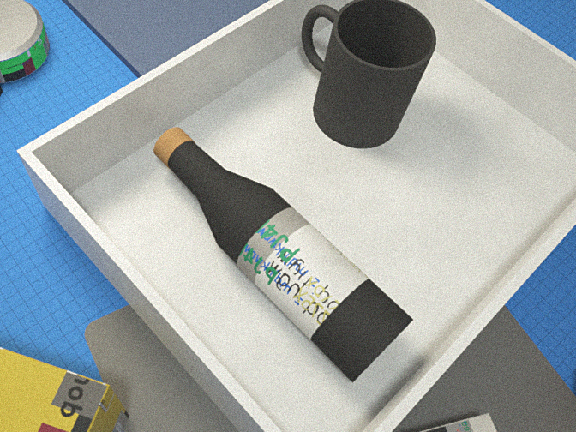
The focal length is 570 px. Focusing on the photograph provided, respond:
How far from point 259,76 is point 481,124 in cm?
21.4

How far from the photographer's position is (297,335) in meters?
0.420

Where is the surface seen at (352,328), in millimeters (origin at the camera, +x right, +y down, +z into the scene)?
(42, 73, 368)

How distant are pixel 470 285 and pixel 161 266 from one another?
0.799 ft

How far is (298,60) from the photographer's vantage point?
55.7 centimetres

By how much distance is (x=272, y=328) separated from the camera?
42.0 cm

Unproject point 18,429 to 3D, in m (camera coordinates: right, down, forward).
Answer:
(-0.139, 0.110, 0.283)

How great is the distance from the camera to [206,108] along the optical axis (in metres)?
0.514

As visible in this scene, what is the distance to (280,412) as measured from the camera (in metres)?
0.391

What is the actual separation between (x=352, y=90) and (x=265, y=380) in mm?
233

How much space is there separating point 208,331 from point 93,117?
0.586 feet

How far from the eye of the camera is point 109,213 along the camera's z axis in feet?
1.473

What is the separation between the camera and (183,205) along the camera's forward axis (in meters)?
0.461

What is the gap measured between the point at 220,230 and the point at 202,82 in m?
0.151

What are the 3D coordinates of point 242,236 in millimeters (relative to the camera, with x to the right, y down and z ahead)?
(-32, 14, 397)

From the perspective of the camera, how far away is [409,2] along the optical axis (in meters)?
0.572

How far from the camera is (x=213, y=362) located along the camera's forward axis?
1.083 feet
